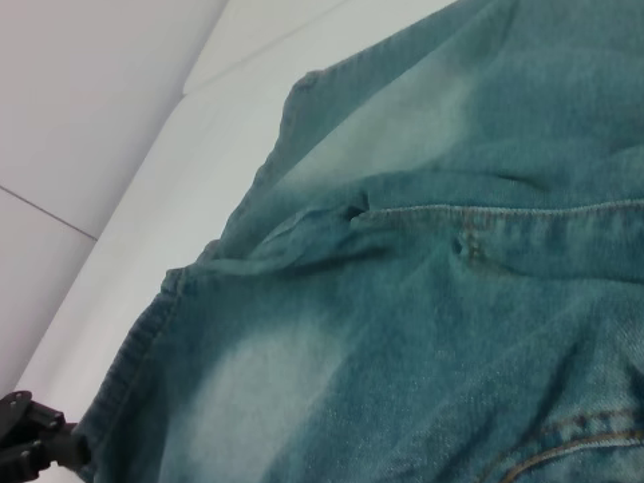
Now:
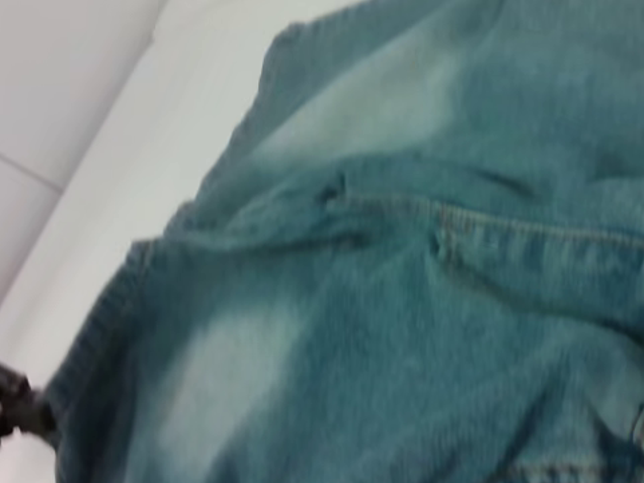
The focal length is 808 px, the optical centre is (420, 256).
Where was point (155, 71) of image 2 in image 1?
[177, 126]
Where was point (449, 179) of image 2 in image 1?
[467, 186]
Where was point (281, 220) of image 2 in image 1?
[308, 239]
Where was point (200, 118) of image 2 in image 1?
[222, 163]
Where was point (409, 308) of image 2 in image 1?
[434, 304]
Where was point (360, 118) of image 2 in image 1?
[380, 143]
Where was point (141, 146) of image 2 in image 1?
[164, 194]
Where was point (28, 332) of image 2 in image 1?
[56, 376]
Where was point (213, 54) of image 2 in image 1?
[233, 105]
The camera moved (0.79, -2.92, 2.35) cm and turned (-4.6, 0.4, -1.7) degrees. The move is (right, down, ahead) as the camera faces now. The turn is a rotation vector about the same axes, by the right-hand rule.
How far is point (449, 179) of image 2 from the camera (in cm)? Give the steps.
Match in image 1: (467, 186)
Lens distortion: small
Corrected for the turn = (467, 186) rotated by (4.6, -0.4, 1.7) degrees = (465, 121)
Shift in y = 121 - 179 = -58 px
Pixels from centre = 121 - 256 = -135 px
Depth = (focal length * move down - pixels from centre * move ahead) / shift = (808 * (-2.92) - (-135) * 2.35) / (-58) = (-2359.36 - (-317.25)) / (-58) = -2042.11 / (-58) = 35.2 cm
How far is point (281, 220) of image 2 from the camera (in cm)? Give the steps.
Match in image 1: (308, 239)
Lens distortion: small
Corrected for the turn = (308, 239) rotated by (4.6, -0.4, 1.7) degrees = (303, 170)
Shift in y = 170 - 220 = -50 px
Pixels from centre = 170 - 256 = -86 px
Depth = (focal length * move down - pixels from centre * move ahead) / shift = (808 * (-2.92) - (-86) * 2.35) / (-50) = (-2359.36 - (-202.1)) / (-50) = -2157.26 / (-50) = 43.1 cm
